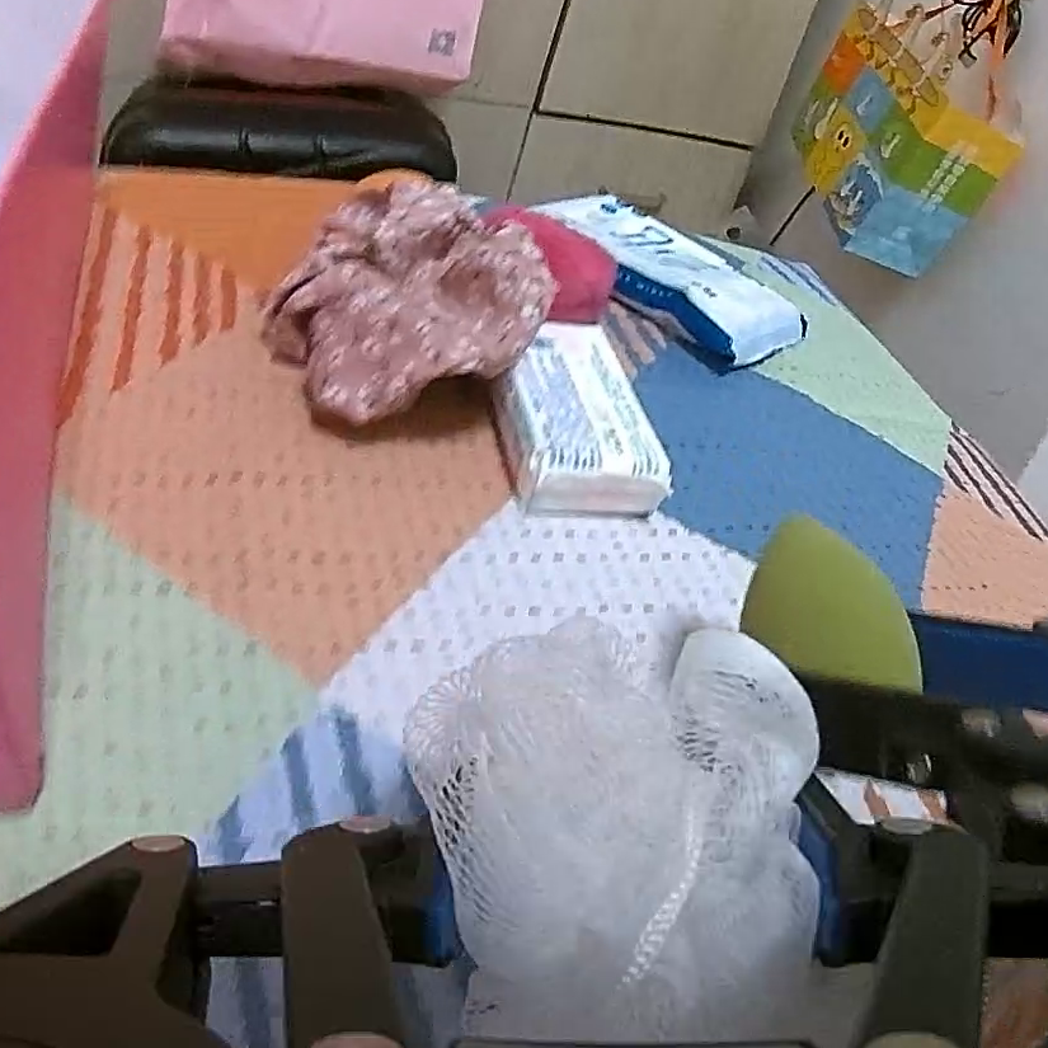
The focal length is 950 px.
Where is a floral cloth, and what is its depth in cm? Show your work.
Location: (413, 311)
Edges: (303, 373), (515, 222)
Size in pixels = sqrt((515 - 303)^2 + (373 - 222)^2) = 260 px
Real size: about 7.5 cm
Distance from the camera = focal length * real size / size in pixels = 950 * 7.5 / 260 = 27.4 cm
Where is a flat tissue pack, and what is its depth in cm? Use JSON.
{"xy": [586, 413], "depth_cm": 27.5}
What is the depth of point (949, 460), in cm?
38.4
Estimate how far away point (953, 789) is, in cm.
14.4
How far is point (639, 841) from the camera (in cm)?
10.8
